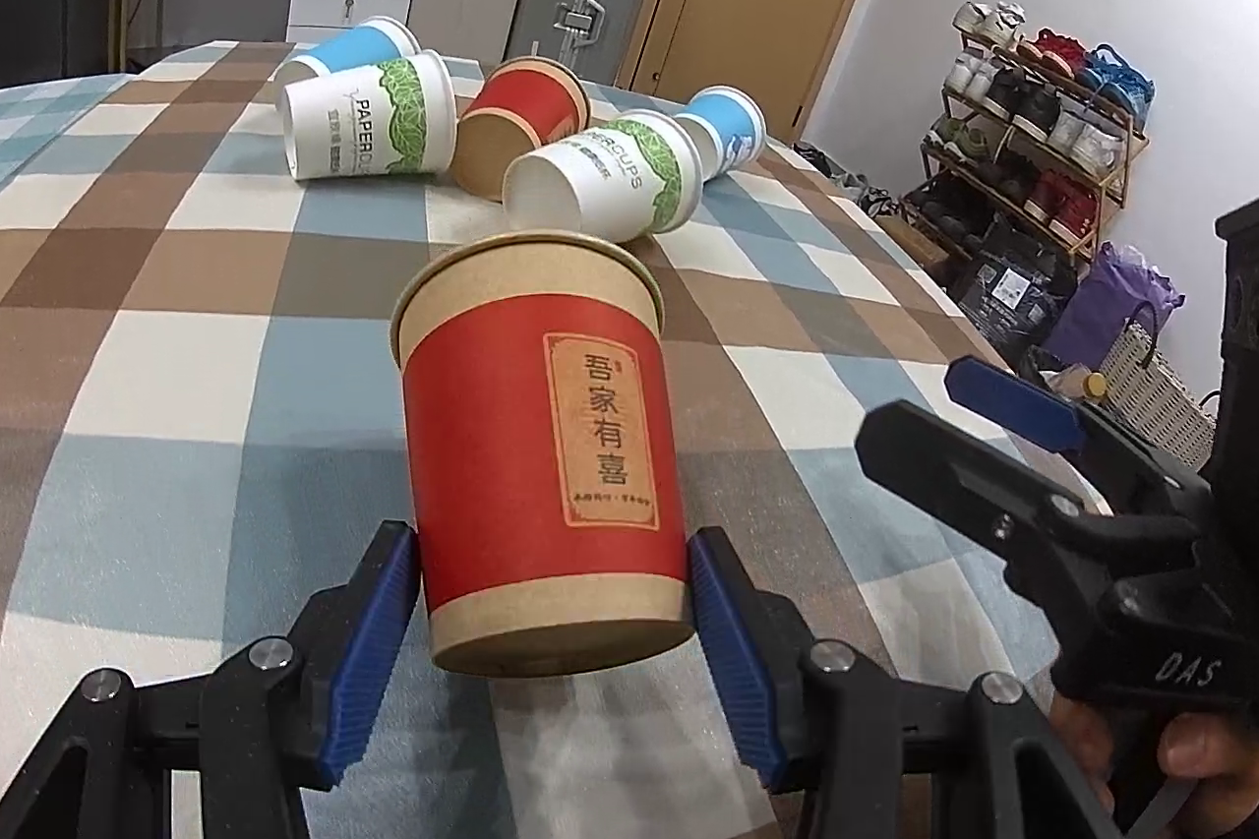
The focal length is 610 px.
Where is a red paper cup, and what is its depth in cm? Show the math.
Position in the image: (525, 341)
Edges: (410, 467), (673, 440)
Span in pixels = √((673 − 410)² + (467 − 440)²) = 264 px
Physical span ≈ 5.6 cm
Depth = focal length × physical span / span in pixels = 610 × 5.6 / 264 = 12.9 cm
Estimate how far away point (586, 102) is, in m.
0.390
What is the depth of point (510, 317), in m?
0.126
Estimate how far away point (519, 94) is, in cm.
35.0
